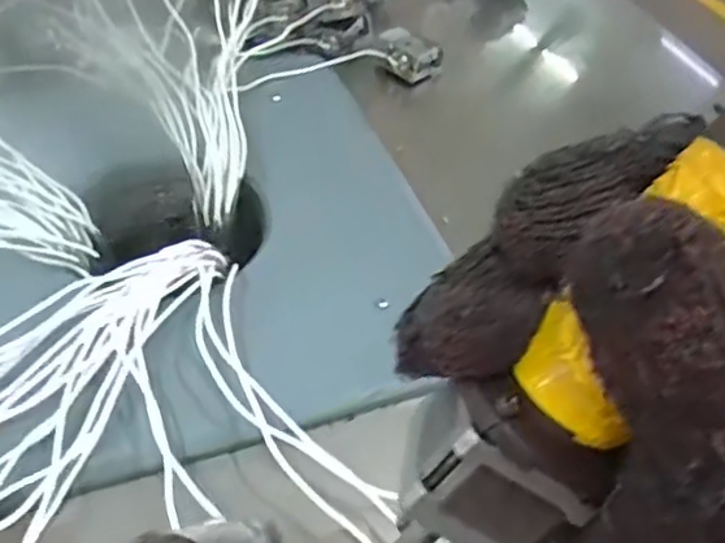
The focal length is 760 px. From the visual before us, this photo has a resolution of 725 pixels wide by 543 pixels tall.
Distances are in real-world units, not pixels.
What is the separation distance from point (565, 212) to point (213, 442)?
0.261 meters

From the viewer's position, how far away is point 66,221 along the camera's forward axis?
0.448m

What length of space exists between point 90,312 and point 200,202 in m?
0.107

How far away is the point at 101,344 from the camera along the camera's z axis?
0.378 meters

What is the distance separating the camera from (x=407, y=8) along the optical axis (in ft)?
2.706

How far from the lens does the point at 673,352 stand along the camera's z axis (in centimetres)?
13.5

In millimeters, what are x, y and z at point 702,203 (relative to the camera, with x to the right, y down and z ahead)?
(65, -13, 146)

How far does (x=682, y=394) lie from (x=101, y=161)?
0.473 meters

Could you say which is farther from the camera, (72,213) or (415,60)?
(415,60)

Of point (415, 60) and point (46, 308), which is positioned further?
point (415, 60)

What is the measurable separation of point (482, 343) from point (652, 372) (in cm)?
4.1

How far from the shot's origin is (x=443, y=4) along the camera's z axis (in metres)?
0.812

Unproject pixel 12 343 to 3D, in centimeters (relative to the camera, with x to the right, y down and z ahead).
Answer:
(-17.2, 3.5, 37.5)

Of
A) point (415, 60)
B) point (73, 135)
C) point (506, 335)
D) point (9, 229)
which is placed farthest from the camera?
point (415, 60)

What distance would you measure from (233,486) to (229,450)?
17 mm

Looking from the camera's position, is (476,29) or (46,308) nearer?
(46,308)

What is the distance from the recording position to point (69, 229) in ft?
1.465

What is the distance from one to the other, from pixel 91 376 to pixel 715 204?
0.299m

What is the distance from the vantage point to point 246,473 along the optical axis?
37.3cm

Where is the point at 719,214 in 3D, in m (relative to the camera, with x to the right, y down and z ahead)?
(0.067, -0.011, 0.144)

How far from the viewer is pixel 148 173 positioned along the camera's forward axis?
1.774 feet

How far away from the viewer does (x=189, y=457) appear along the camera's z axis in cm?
37.0

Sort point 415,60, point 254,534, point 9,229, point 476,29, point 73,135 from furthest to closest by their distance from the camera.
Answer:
point 476,29
point 415,60
point 73,135
point 9,229
point 254,534
